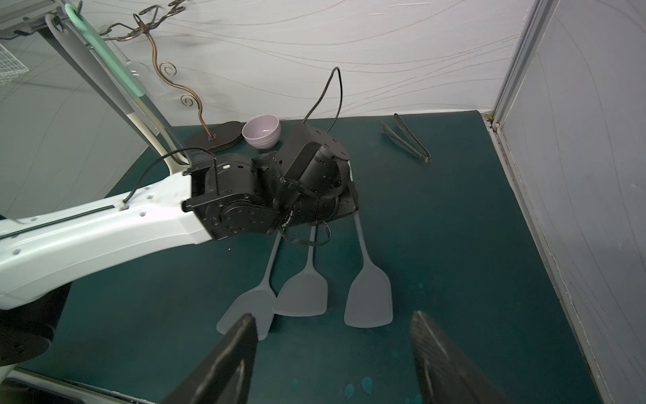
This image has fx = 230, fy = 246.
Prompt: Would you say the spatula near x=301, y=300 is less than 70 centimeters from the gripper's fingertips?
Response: yes

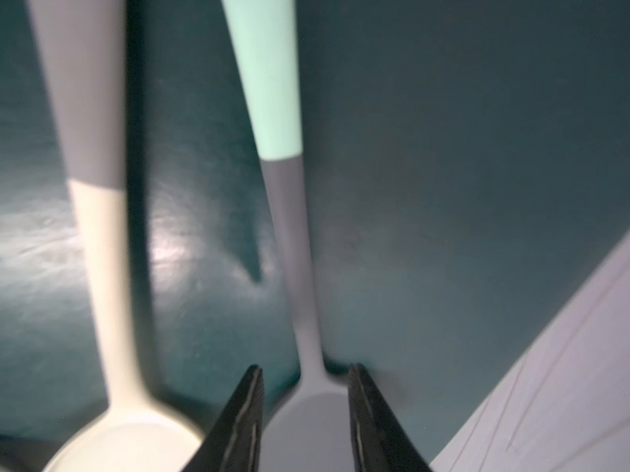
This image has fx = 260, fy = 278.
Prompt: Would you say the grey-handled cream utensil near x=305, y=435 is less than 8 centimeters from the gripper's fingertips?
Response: no

